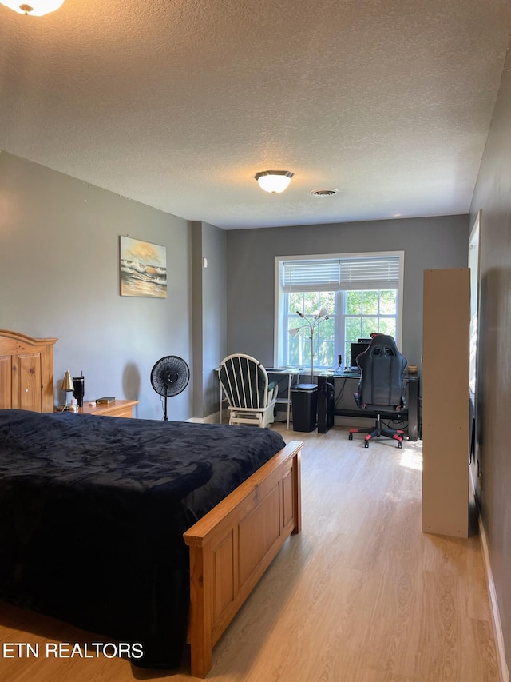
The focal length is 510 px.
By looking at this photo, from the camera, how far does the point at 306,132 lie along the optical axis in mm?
3172

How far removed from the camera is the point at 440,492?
3109mm

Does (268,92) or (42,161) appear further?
(42,161)

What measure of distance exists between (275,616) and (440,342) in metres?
1.80

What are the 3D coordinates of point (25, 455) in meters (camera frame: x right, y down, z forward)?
(-1.16, 0.58, 2.55)

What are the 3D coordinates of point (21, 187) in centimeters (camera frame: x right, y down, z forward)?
(-171, -112, 369)

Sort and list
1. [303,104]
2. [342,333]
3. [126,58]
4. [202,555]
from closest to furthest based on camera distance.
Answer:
1. [202,555]
2. [126,58]
3. [303,104]
4. [342,333]

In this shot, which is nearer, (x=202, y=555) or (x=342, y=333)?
(x=202, y=555)

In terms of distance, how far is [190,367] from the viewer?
20.2ft

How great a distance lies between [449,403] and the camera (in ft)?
10.1

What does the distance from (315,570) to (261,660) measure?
2.51 feet

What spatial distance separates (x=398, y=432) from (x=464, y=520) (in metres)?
2.52

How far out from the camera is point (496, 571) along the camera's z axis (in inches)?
90.3

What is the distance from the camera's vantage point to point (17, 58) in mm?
2295

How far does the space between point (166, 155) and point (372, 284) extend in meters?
3.40

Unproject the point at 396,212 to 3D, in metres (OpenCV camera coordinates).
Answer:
(1.57, -1.43, 5.63)

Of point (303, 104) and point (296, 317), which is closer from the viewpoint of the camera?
point (303, 104)

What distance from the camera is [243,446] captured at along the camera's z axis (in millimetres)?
2725

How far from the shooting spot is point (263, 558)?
2.60m

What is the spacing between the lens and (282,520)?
2.90 m

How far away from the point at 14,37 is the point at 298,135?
1.69 metres

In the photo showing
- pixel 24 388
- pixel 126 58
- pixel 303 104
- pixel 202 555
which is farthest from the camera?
pixel 24 388

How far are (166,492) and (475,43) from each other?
7.47ft
